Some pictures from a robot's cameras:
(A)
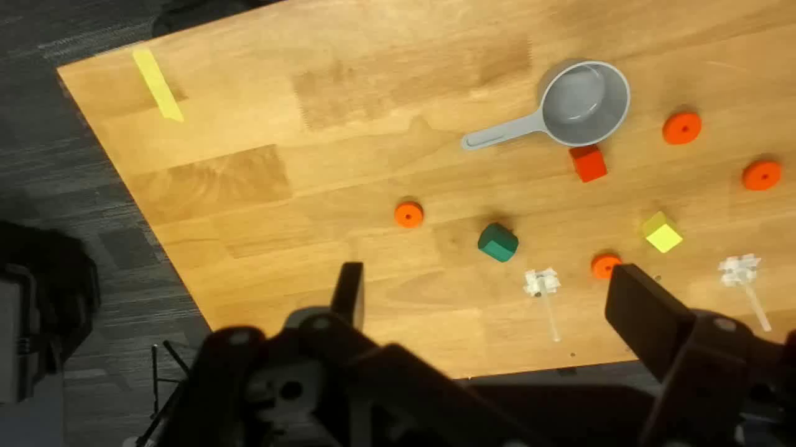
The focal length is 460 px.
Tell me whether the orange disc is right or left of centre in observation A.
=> Right
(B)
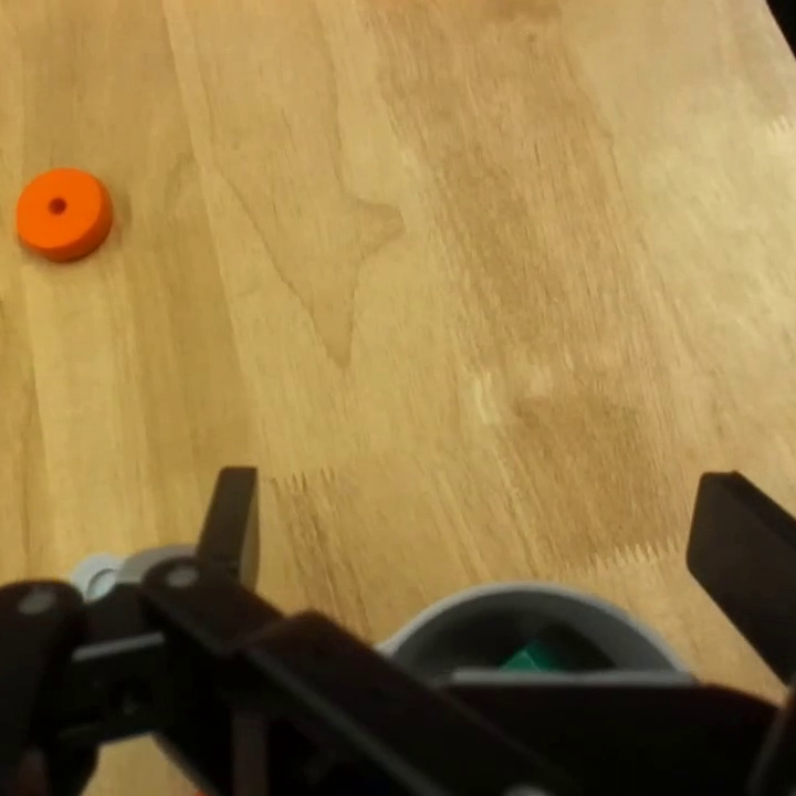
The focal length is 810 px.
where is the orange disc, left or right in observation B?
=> Left
